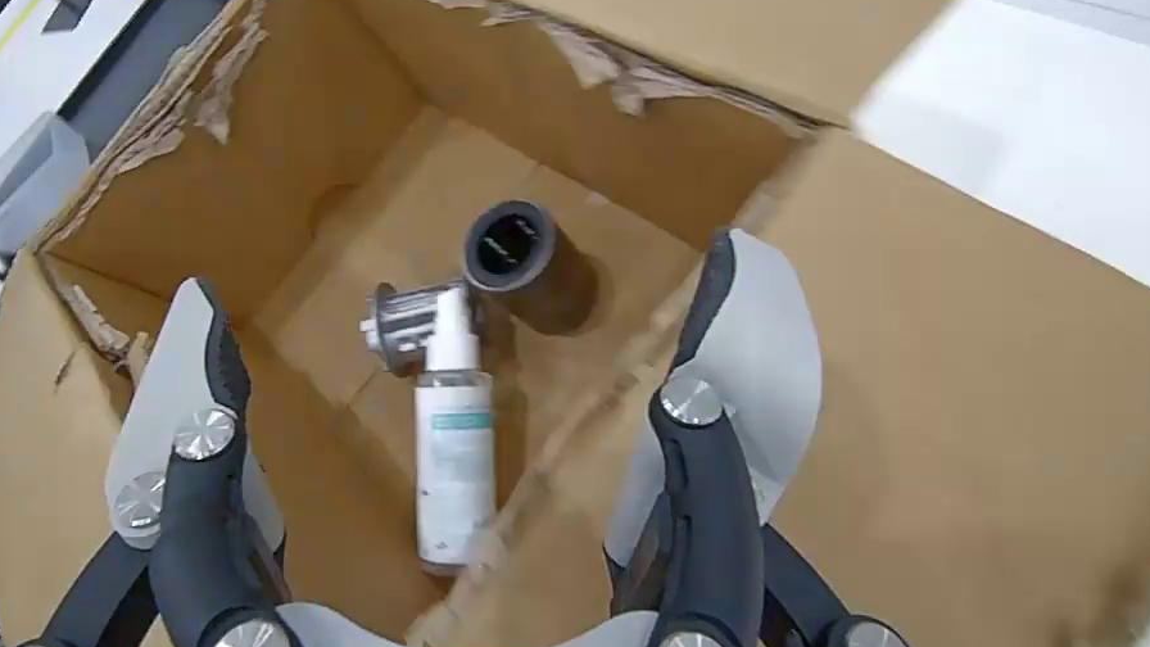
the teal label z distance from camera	0.30 m.
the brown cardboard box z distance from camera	0.31 m.
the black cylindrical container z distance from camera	0.29 m.
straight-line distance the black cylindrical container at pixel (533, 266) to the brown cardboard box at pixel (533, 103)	0.08 m.
